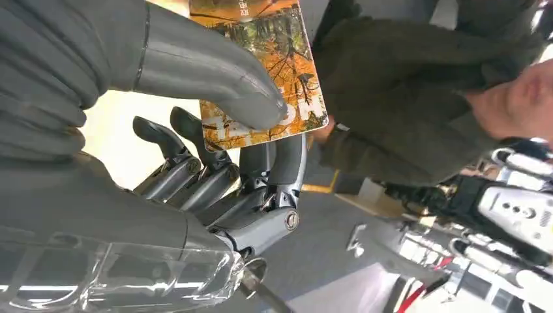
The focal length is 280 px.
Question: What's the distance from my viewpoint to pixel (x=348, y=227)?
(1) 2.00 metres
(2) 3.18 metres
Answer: 2

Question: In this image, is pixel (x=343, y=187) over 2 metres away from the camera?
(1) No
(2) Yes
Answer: 2

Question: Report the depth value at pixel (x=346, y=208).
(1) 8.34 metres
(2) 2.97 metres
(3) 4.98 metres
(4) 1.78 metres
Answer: 2

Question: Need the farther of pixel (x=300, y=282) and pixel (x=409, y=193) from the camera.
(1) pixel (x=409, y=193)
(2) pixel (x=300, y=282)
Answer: 2

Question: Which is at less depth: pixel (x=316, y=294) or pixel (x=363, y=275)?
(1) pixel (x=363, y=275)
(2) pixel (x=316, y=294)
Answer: 2

